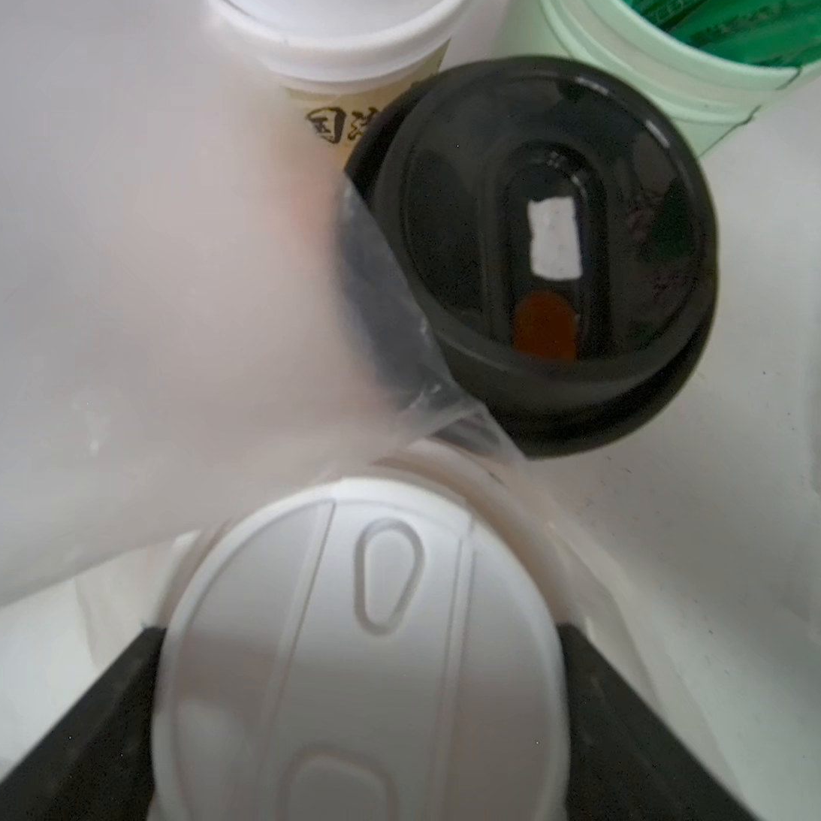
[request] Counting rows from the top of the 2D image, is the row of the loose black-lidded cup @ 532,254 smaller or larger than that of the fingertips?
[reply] smaller
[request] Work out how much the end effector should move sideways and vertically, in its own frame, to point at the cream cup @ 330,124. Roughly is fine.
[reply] 1 centimeter left, 8 centimeters up
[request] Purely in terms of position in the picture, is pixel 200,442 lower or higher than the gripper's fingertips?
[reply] higher
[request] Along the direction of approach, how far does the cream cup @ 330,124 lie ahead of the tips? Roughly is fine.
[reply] 10 centimeters
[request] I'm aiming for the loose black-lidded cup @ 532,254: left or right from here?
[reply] right
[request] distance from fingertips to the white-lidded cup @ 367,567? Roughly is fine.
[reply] 2 centimeters
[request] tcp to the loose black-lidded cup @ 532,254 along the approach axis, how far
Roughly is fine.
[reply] 4 centimeters
